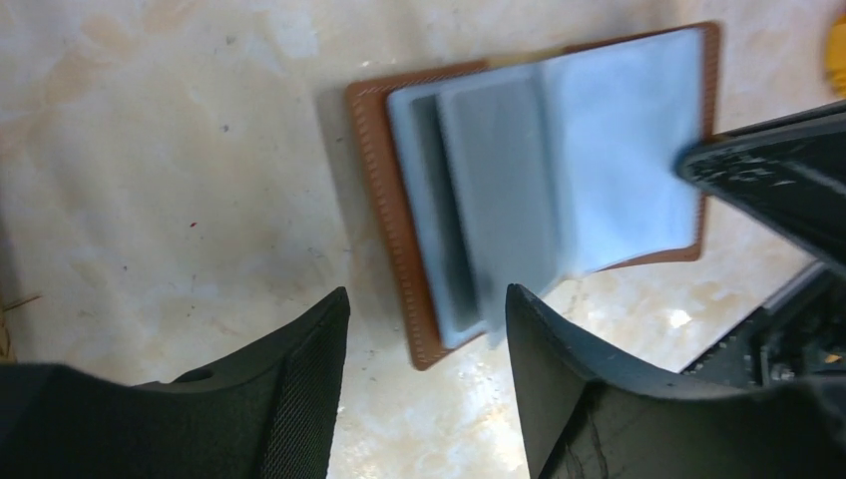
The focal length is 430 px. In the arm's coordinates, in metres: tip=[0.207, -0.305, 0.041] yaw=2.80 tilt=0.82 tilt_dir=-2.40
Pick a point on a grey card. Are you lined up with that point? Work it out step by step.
Grey card: at (499, 200)
Where the gripper would land, going straight down: (405, 281)
Error right in the image ≈ 0.034 m
Error up in the image ≈ 0.031 m
Image right, in the arm's axes = (cos(yaw), sin(yaw)) = (cos(2.80), sin(2.80)) = (-0.942, 0.335)
Image up, in the arm's axes = (-sin(yaw), cos(yaw)) = (-0.335, -0.942)
Move = error right × image right + error up × image up = 0.034 × (-0.942, 0.335) + 0.031 × (-0.335, -0.942) = (-0.042, -0.018) m
Goal = tip + move = (0.207, -0.305) + (-0.042, -0.018) = (0.165, -0.323) m
Distance to move = √((-0.042)² + (-0.018)²) = 0.046 m
Lined up (within 0.02 m)? 0.046 ≥ 0.02, so no
